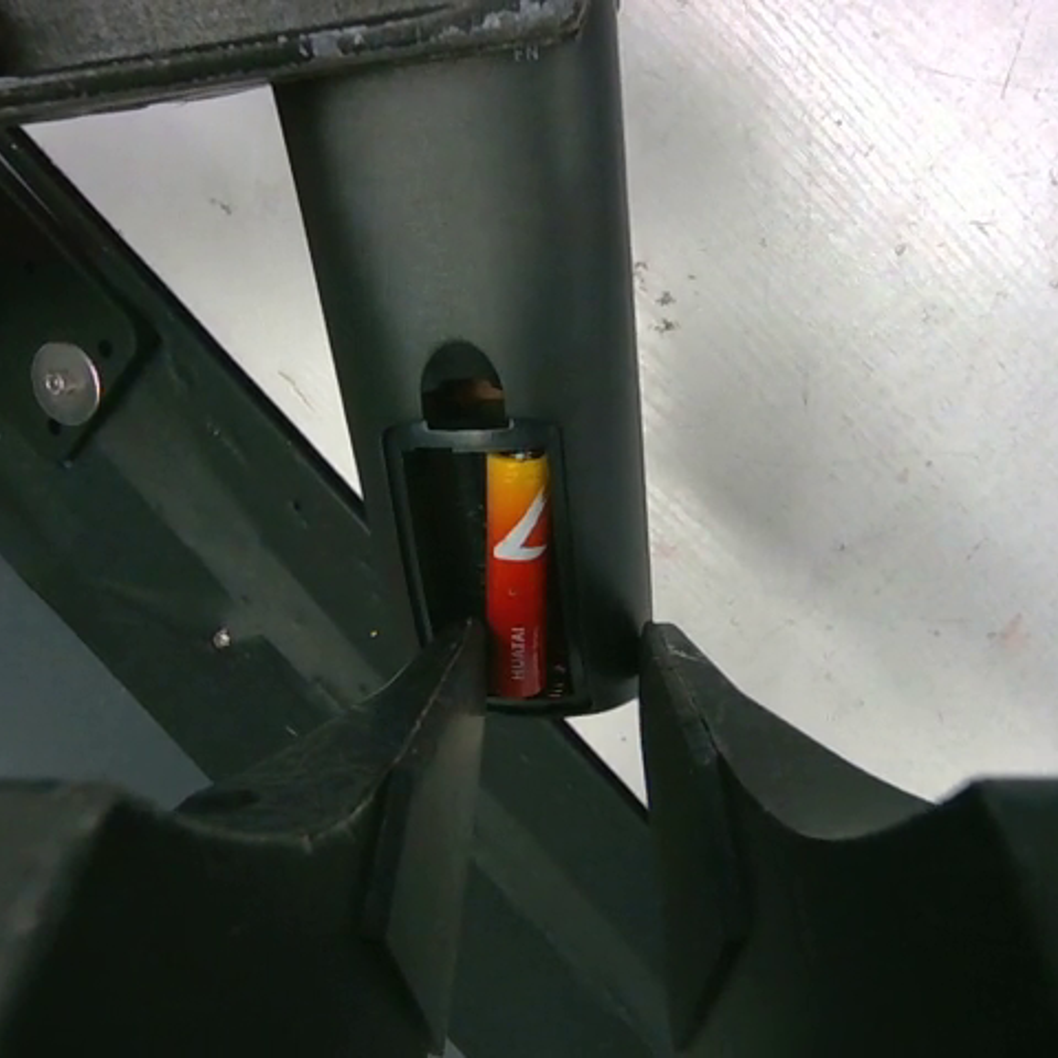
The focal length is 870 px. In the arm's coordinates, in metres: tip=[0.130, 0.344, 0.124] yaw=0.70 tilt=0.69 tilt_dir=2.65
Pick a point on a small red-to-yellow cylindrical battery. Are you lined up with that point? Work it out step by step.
Small red-to-yellow cylindrical battery: pixel (516, 497)
Going straight down, the gripper lands at: (560, 635)
Offset right in the image ≈ -0.003 m
Offset up in the image ≈ 0.026 m
Image right, in the arm's axes = (cos(yaw), sin(yaw)) = (cos(0.70), sin(0.70)) = (0.765, 0.644)
Image up, in the arm's axes = (-sin(yaw), cos(yaw)) = (-0.644, 0.765)
Move = offset right × image right + offset up × image up = -0.003 × (0.765, 0.644) + 0.026 × (-0.644, 0.765) = (-0.019, 0.018) m
Target = tip + move = (0.130, 0.344) + (-0.019, 0.018) = (0.111, 0.362) m
Distance to move = √((-0.019)² + 0.018²) = 0.026 m
Lined up (within 0.02 m)? 0.026 ≥ 0.02, so no
